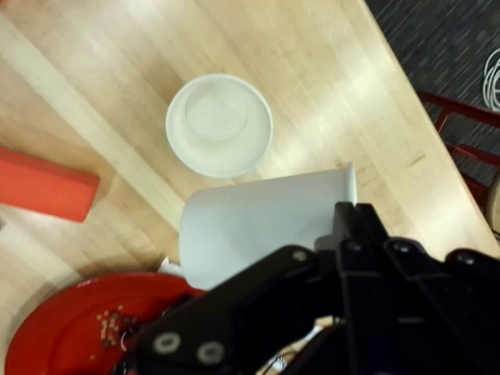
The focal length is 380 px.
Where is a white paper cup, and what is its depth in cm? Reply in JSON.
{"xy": [257, 224], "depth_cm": 16.9}
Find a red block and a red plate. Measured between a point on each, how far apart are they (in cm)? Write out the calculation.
Red block: pixel (23, 177), depth ≈ 31.0 cm
Red plate: pixel (54, 320), depth ≈ 38.4 cm
Difference in the image plane ≈ 14.3 cm
Depth difference = 38.4 − 31.0 = 7.4 cm
Straight-line distance = √(difference in the image plane² + depth difference²) = √(14.3² + 7.4²) = 16.1 cm
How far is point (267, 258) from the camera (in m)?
0.117
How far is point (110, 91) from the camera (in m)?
0.341
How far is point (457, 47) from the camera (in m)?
1.475
